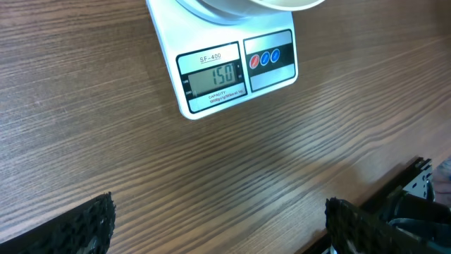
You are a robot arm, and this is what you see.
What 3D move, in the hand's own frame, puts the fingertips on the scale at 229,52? 0.3 cm to the right / 4.0 cm up / 16.0 cm forward.
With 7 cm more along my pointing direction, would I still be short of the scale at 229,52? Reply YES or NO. YES.
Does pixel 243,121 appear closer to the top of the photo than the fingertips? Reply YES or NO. YES.
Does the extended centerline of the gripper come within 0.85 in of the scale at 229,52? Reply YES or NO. NO.
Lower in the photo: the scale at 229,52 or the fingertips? The fingertips.
